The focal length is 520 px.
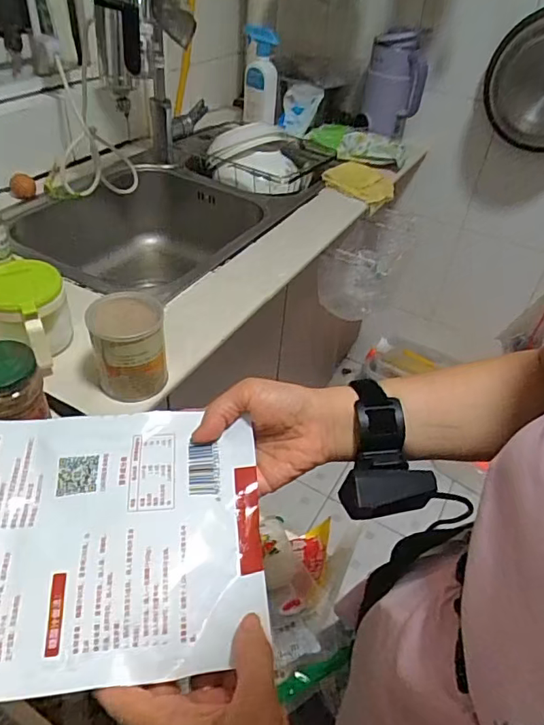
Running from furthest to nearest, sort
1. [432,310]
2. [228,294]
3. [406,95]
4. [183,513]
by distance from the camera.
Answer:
[432,310], [406,95], [228,294], [183,513]

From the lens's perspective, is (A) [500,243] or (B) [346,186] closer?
(B) [346,186]

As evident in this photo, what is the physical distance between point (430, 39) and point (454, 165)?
0.341m

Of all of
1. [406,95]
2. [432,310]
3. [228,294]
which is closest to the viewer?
[228,294]

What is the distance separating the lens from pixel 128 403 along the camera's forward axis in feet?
2.065

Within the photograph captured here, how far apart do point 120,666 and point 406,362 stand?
1400mm

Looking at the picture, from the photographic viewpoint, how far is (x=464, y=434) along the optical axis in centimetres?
39.8

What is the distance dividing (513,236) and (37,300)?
1.259 meters

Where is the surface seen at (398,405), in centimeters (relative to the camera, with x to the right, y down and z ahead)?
(9.7, 3.3, 40.0)

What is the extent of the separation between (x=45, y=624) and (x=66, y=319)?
17.28 inches

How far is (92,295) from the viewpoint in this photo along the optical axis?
0.791 metres

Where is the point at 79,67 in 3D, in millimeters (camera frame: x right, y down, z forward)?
(-415, -635, 1115)

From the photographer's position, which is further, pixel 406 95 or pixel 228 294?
pixel 406 95

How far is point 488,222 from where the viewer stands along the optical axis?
4.670 feet

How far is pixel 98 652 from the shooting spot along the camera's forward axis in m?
0.300

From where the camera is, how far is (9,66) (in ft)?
3.448

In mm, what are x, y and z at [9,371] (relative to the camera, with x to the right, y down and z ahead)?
(-232, 8, 458)

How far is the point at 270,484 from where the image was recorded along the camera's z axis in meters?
0.388

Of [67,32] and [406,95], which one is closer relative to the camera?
[67,32]

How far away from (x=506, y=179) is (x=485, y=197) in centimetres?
7.1

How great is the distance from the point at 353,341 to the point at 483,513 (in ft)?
5.045

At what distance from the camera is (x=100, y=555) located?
0.326 meters

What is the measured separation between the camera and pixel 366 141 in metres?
1.267
